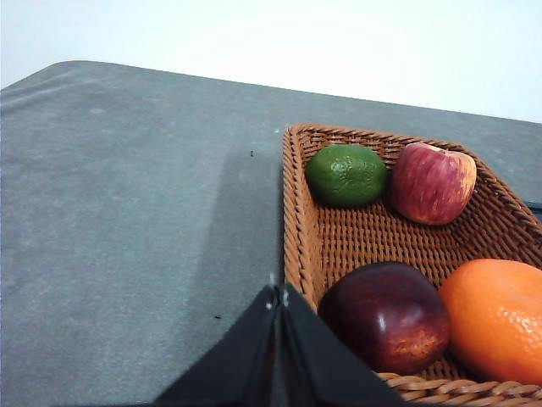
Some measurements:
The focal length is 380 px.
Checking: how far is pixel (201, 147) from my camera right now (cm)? 46.2
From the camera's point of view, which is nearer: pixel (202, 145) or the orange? orange
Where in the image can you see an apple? (431, 181)
